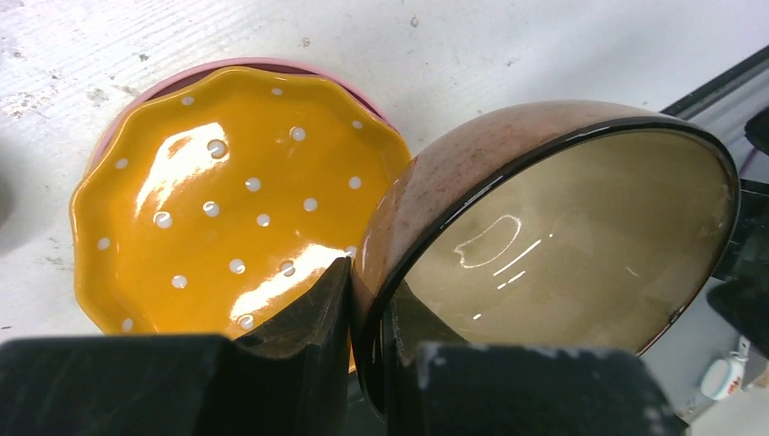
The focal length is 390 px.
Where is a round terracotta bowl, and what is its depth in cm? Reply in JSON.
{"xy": [551, 224], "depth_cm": 16.4}
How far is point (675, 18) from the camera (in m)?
0.361
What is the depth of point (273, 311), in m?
0.245
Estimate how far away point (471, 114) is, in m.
0.312
